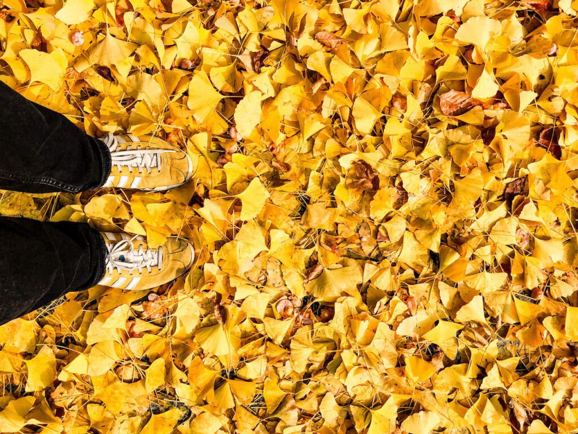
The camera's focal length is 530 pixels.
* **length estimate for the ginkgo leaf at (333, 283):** 10.8cm
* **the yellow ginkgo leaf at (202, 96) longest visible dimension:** 9.5cm
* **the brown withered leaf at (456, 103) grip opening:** 5.0cm
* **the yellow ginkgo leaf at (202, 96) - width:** 6.4cm
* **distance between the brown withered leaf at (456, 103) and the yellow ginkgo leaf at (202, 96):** 49.7cm
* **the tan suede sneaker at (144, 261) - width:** 10.1cm
